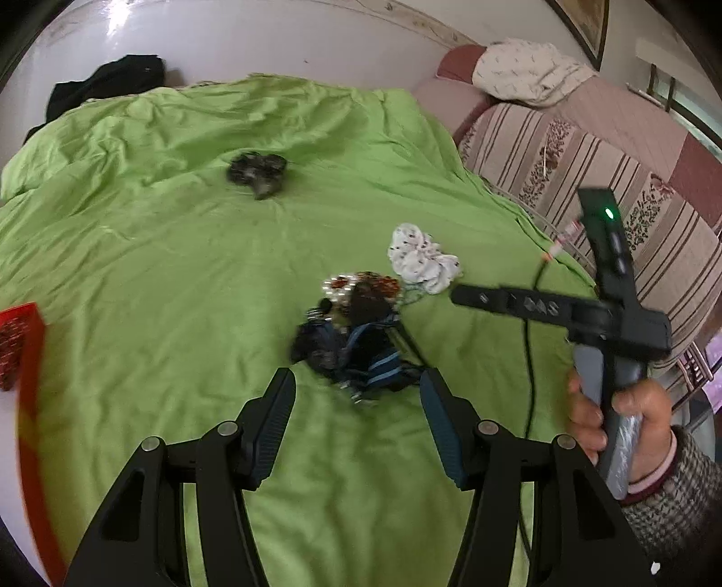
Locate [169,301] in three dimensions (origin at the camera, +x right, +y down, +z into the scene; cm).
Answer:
(-16.8, 0.1, 20.5)

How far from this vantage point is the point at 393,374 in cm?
18.1

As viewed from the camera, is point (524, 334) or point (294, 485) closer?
point (294, 485)

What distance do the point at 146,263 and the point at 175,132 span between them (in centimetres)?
30.6

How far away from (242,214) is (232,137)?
0.664 feet

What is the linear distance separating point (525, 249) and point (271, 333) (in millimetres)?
470

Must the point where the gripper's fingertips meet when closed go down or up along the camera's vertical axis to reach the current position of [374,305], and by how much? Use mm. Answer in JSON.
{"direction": "up", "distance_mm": 31}

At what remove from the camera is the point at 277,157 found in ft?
1.277

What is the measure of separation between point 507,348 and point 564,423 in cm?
10.5

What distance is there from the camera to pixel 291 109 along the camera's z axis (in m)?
0.439

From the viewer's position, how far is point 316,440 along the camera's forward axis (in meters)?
0.160

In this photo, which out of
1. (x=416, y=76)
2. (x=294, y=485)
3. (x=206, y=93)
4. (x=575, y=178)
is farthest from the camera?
(x=416, y=76)

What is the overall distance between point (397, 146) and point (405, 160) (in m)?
0.044

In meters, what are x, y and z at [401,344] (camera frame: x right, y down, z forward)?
(0.037, 0.039, 0.238)

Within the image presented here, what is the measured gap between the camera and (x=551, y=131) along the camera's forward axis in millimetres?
436

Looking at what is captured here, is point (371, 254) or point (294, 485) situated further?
point (371, 254)

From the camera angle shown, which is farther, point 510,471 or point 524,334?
point 524,334

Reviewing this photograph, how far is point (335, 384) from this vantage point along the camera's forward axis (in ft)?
0.649

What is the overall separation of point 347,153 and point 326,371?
480 mm

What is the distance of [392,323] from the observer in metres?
0.212

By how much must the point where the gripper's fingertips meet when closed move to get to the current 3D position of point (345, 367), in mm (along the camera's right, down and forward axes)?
(-9, 11, 55)

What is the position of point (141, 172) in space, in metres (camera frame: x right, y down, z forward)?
(-0.382, -0.225, 0.335)

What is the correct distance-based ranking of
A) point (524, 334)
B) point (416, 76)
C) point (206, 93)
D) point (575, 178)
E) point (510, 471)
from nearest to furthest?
point (510, 471) → point (524, 334) → point (206, 93) → point (575, 178) → point (416, 76)

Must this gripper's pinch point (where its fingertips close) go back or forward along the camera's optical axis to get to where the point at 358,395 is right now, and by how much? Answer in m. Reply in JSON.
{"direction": "forward", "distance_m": 0.056}

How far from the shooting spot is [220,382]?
17.3 centimetres

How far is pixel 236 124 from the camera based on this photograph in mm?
387

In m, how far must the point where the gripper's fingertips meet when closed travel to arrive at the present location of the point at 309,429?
0.069
